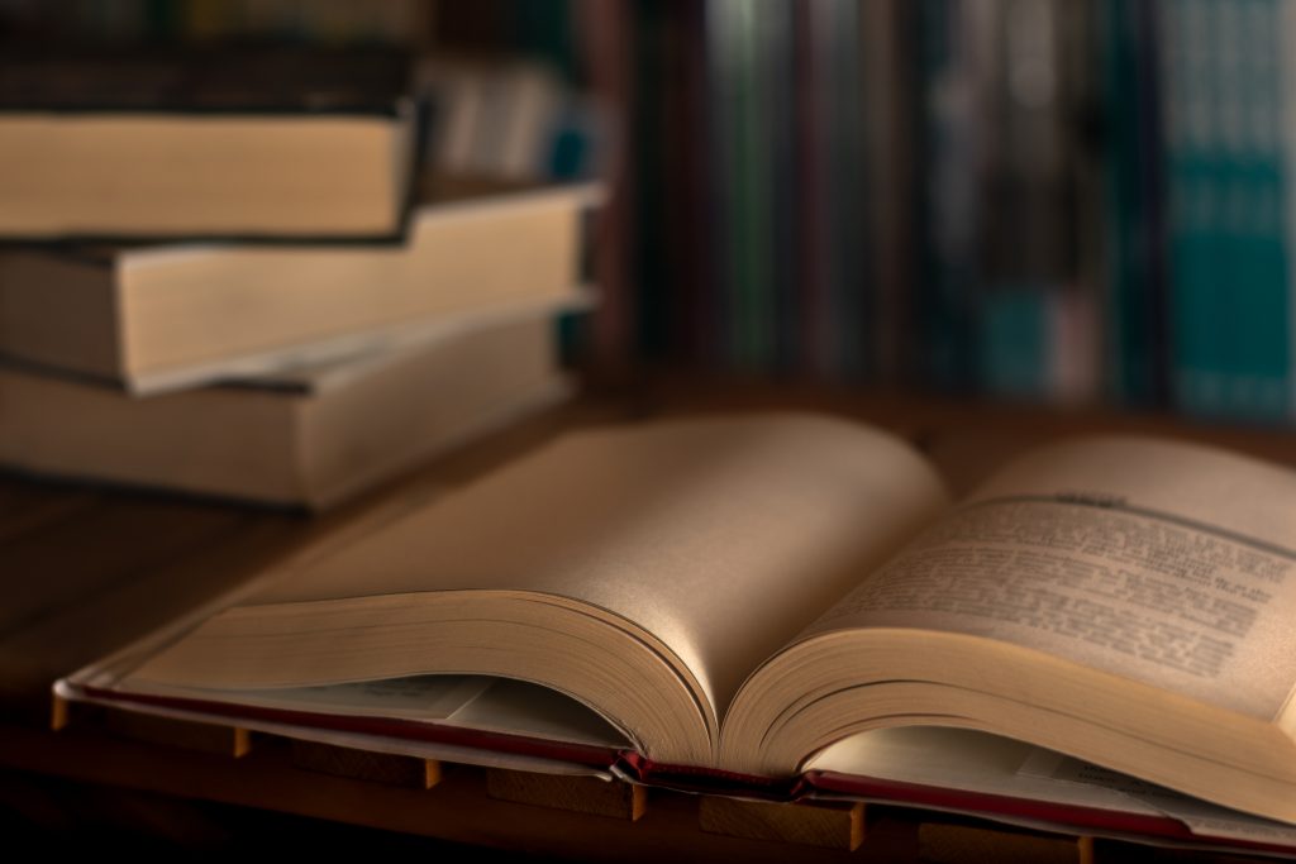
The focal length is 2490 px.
What's the distance from my viewpoint to the wooden slat @ 786,821? Round it. Answer in a sentence. That's 56 centimetres.
